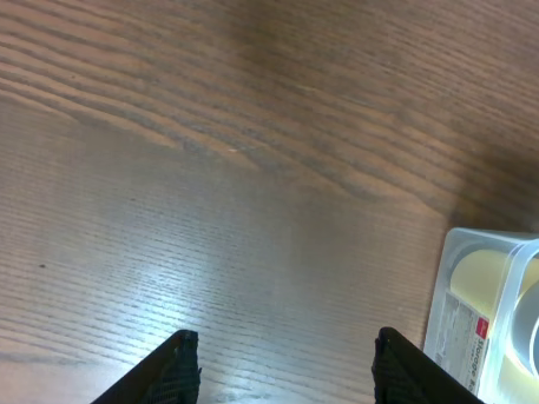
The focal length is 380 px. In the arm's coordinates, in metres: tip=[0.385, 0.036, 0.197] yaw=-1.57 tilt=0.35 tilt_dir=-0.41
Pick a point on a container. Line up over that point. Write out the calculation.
Container: pixel (467, 343)
Going straight down, the gripper lands at: (237, 220)
Error right in the picture ≈ 0.154 m
Error up in the picture ≈ -0.077 m
Picture right, in the arm's axes = (cos(yaw), sin(yaw)) = (cos(-1.57), sin(-1.57)) = (0.001, -1.000)
Picture up, in the arm's axes = (-sin(yaw), cos(yaw)) = (1.000, 0.001)
Move = error right · picture right + error up · picture up = 0.154 · (0.001, -1.000) + (-0.077) · (1.000, 0.001) = (-0.077, -0.154) m
New position = tip + move = (0.385, 0.036) + (-0.077, -0.154) = (0.308, -0.118) m
Distance to move = √((-0.077)² + (-0.154)²) = 0.172 m
Lined up before the move (within 0.02 m)? 0.172 ≥ 0.02, so no
